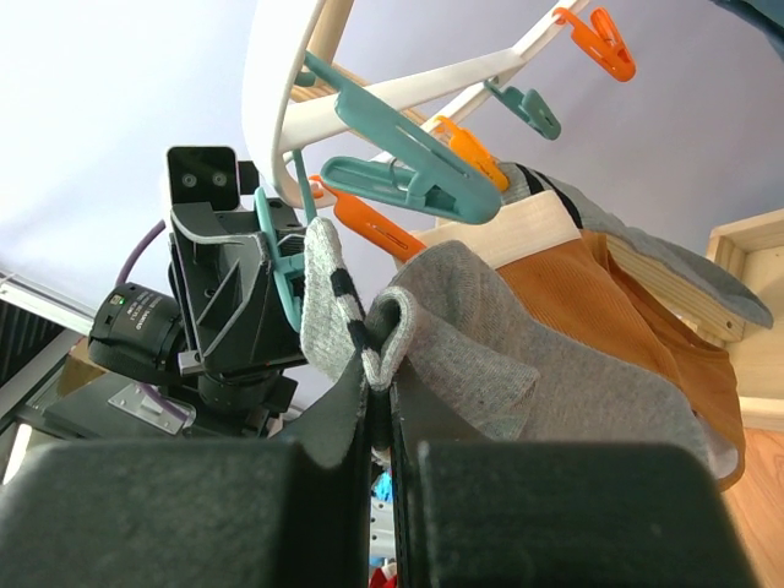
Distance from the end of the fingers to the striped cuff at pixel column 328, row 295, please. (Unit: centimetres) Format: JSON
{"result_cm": 2.9}
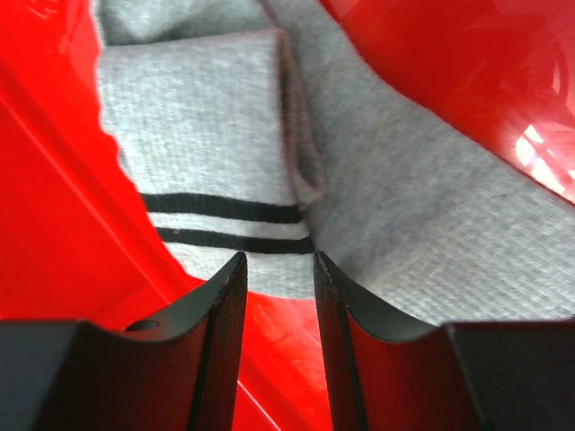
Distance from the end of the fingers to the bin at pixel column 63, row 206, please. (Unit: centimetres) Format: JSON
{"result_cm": 15.9}
